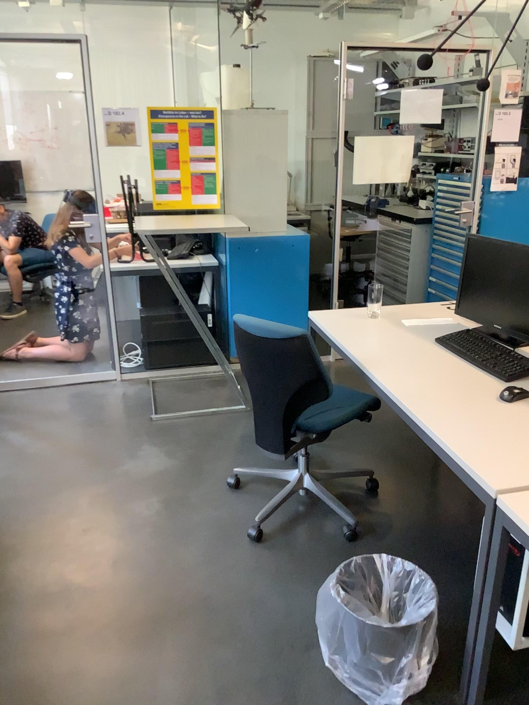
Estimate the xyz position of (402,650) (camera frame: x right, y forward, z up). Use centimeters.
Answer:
(39, 165, -86)

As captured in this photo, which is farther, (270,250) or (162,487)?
(270,250)

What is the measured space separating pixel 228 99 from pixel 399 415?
9.85 ft

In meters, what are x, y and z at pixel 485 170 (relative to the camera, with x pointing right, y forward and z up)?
(1.57, 4.16, 1.23)

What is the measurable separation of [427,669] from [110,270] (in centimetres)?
304

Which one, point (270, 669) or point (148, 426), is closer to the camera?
point (270, 669)

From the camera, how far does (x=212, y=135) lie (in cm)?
371

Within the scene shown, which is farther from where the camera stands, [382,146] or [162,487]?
[382,146]

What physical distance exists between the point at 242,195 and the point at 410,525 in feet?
7.77

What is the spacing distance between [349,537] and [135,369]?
2.20m

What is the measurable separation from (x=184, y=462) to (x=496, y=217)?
9.04 ft

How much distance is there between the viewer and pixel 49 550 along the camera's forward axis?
7.64 ft

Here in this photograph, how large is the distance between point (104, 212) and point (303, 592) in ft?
8.13

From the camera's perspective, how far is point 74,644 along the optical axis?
190cm

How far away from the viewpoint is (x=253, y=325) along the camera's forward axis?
210 centimetres

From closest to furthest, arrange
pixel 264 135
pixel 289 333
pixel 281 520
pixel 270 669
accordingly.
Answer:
1. pixel 270 669
2. pixel 289 333
3. pixel 281 520
4. pixel 264 135

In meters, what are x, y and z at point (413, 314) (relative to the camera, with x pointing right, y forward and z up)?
(0.72, 2.83, 0.15)

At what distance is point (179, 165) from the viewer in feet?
11.9

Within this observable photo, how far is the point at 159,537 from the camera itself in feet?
7.90

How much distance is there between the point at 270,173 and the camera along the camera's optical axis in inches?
151

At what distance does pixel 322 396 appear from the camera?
2.27 meters

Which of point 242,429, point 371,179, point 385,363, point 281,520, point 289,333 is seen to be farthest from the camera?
point 371,179

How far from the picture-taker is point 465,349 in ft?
7.62
